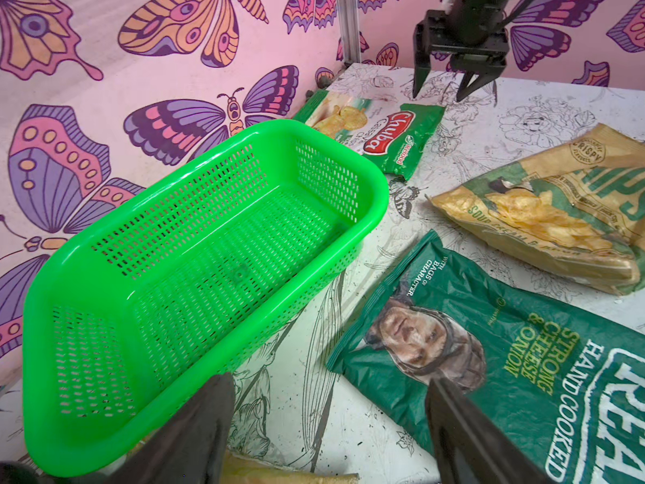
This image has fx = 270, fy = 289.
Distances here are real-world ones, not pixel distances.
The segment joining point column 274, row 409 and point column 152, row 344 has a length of 0.169 m.
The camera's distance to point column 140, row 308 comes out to 0.368 m.
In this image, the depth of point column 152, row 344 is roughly 0.333 m.
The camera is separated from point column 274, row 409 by 0.276 m.
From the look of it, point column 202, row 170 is 0.372 m from the camera.
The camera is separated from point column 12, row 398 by 0.342 m.
